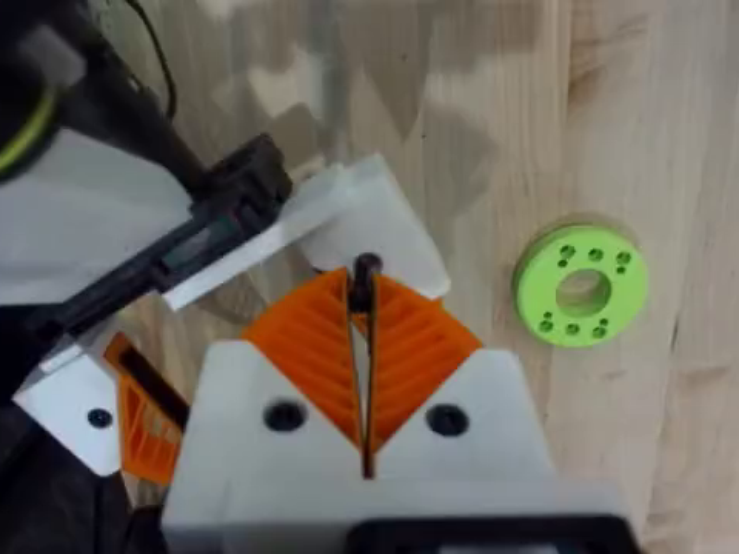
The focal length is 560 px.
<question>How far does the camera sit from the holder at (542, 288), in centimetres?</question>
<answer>About 38.6 cm</answer>
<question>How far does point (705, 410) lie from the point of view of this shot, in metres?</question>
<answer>About 0.452 m</answer>
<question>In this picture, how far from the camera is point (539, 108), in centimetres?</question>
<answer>About 35.6 cm</answer>
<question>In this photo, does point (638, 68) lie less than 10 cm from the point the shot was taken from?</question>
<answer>No</answer>
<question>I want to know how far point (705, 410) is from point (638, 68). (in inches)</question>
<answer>About 10.8 in</answer>
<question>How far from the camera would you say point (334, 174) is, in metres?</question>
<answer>About 0.204 m</answer>
